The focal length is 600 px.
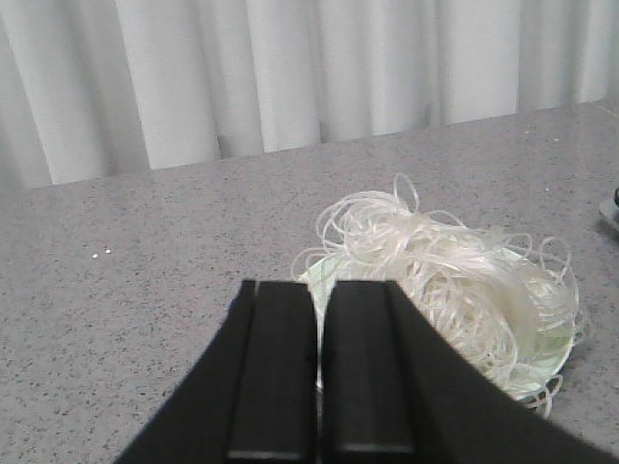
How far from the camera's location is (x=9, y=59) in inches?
26.50

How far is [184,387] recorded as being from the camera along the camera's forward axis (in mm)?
82

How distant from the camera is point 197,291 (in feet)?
1.58

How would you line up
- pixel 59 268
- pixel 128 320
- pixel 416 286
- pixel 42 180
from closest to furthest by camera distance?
pixel 416 286
pixel 128 320
pixel 59 268
pixel 42 180

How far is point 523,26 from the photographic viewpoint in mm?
703

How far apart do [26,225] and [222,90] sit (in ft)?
0.88

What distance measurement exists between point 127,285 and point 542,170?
410 mm

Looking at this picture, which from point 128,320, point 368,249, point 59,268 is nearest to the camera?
point 368,249

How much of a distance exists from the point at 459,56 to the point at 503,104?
83 millimetres

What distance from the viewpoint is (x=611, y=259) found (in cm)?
45.2

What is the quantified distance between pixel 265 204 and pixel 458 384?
52.8cm

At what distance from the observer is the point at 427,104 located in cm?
76.6

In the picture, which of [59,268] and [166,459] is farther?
[59,268]

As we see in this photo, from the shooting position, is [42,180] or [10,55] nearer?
[10,55]

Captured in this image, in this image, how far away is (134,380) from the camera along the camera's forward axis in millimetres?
403

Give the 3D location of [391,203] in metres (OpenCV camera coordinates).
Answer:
(0.052, -0.018, 0.379)

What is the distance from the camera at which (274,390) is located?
85 mm

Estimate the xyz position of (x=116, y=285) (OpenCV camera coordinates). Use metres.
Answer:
(-0.159, 0.043, 0.504)

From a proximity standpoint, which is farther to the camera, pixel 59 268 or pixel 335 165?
pixel 335 165

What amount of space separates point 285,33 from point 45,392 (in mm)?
442

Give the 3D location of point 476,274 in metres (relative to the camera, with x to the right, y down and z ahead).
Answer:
(0.090, 0.023, 0.325)

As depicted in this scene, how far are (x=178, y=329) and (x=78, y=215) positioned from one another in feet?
0.82

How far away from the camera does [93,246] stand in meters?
0.57
